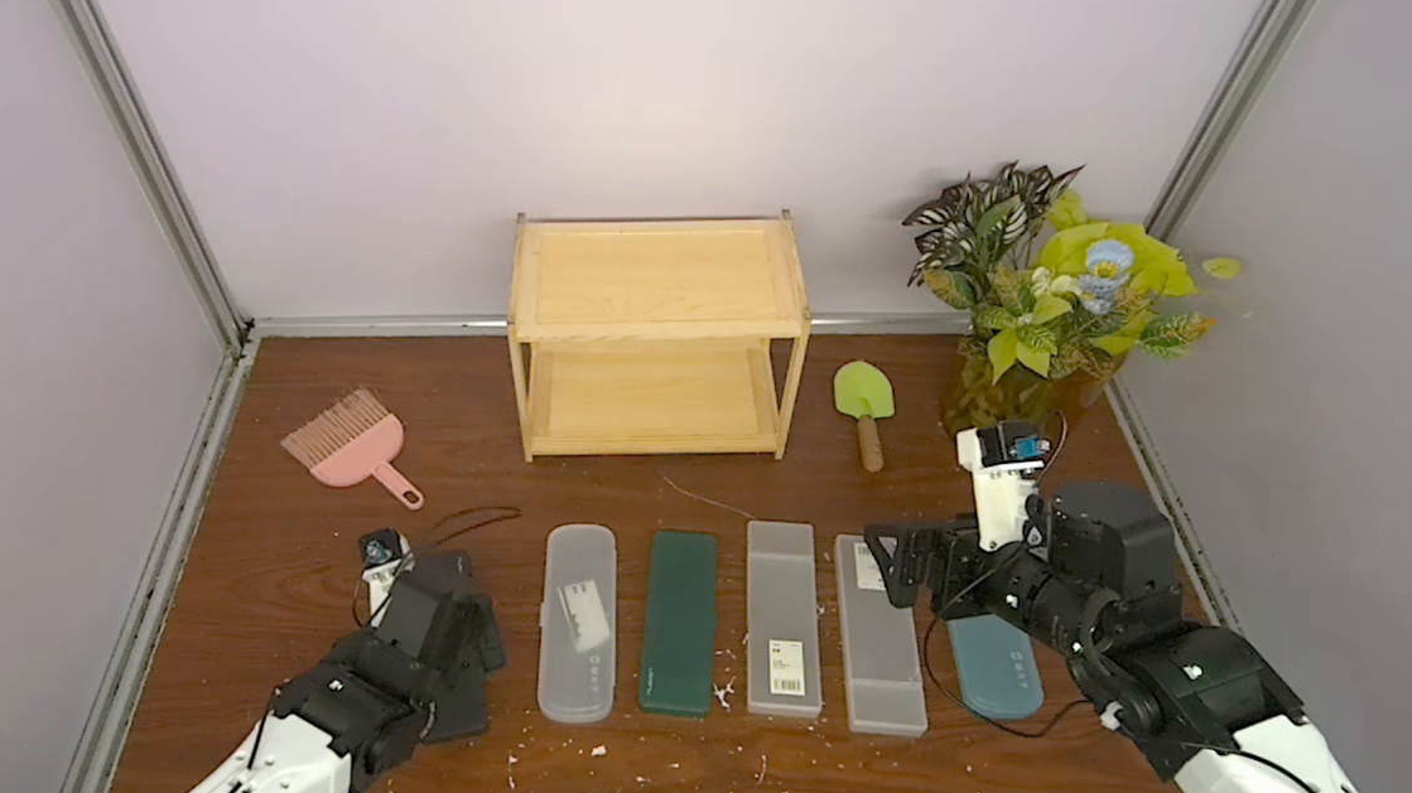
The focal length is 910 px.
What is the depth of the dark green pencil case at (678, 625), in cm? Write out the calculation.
Physical span ≈ 19.9 cm
Edge pixels: (676, 718), (681, 532)
Apparent span = sqrt((681 - 676)^2 + (718 - 532)^2) = 186 px
Distance = focal length * physical span / apparent span = 910 * 19.9 / 186 = 97.4 cm
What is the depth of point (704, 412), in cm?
111.4
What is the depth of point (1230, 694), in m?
0.51
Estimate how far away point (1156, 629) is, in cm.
55.7
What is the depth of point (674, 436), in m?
1.10
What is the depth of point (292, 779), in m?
0.54
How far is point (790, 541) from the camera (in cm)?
99.9
